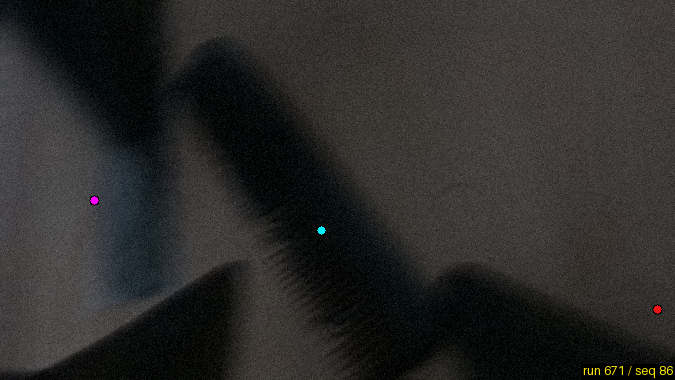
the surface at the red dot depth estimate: 4 inches.
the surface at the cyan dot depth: 5 inches.
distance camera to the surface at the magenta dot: 7 inches.
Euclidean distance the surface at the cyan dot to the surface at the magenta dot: 4 inches.
